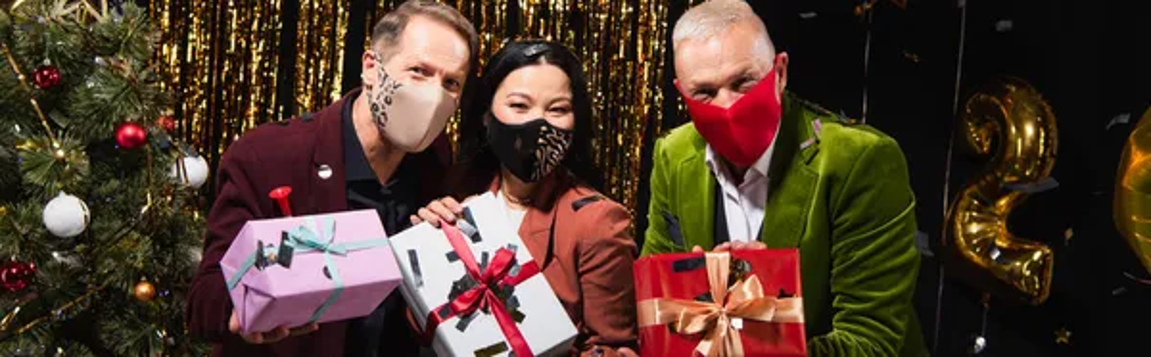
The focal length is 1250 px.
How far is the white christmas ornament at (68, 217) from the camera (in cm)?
353.5
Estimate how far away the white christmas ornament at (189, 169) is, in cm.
393.2
